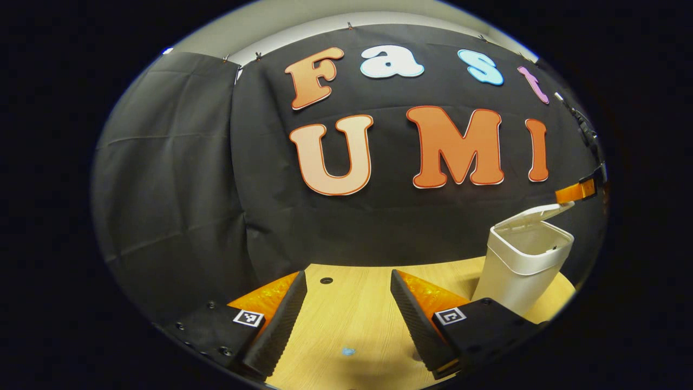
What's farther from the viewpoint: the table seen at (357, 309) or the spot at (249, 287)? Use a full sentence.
Of the table seen at (357, 309) and the spot at (249, 287), the one with the larger depth is the spot at (249, 287).
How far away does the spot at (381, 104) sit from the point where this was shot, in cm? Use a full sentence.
The distance between the lens and the spot at (381, 104) is 53.3 cm.
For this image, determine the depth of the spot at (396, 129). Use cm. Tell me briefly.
The spot at (396, 129) sits 54.8 cm from the camera.
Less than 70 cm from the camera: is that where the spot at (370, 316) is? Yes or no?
yes
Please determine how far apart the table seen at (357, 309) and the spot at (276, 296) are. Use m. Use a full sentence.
Measured in 3D, the distance from the table seen at (357, 309) to the spot at (276, 296) is 0.491 m.
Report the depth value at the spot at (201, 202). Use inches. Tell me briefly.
The depth of the spot at (201, 202) is 20.6 in.
